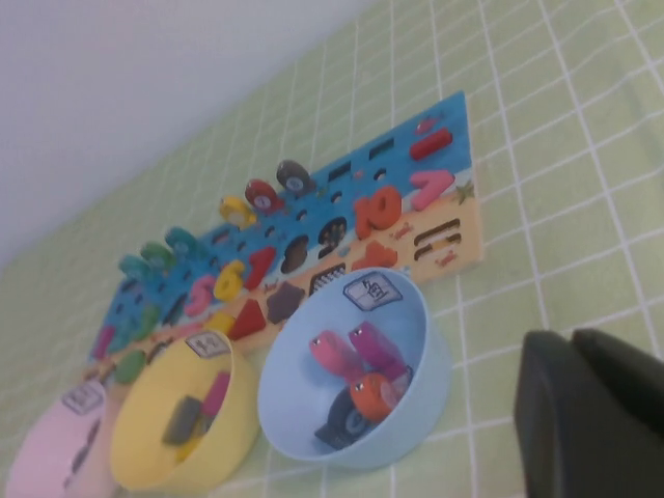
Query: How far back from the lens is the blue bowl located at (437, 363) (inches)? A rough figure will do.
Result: 13 inches
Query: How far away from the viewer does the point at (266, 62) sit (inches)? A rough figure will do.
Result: 31 inches
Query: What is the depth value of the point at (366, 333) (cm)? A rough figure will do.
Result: 36 centimeters
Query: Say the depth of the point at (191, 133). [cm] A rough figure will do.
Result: 86 centimeters
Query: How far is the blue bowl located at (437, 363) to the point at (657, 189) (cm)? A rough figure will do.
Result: 14 centimeters
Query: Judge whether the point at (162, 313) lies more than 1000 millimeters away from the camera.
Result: Nope
